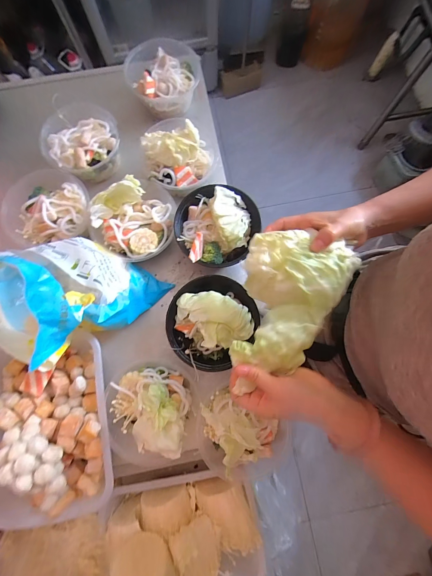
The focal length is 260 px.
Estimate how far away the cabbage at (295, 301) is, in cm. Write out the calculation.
Endpoints: (307, 231), (279, 374)
True size ~ 20.3 cm
Size in pixels = sqrt((307 - 279)**2 + (374 - 231)**2) = 146 px
Distance = focal length * true size / size in pixels = 260 * 20.3 / 146 = 36.2 cm
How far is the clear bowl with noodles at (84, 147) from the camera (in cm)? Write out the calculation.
Endpoints: (39, 141), (120, 141)
True size ~ 17.4 cm
Size in pixels = 120 - 39 = 81 px
Distance = focal length * true size / size in pixels = 260 * 17.4 / 81 = 55.9 cm
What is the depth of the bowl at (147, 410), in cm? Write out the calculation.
Endpoints: (152, 361), (151, 467)
True size ~ 18.9 cm
Size in pixels = sqrt((152 - 151)**2 + (467 - 361)**2) = 106 px
Distance = focal length * true size / size in pixels = 260 * 18.9 / 106 = 46.4 cm
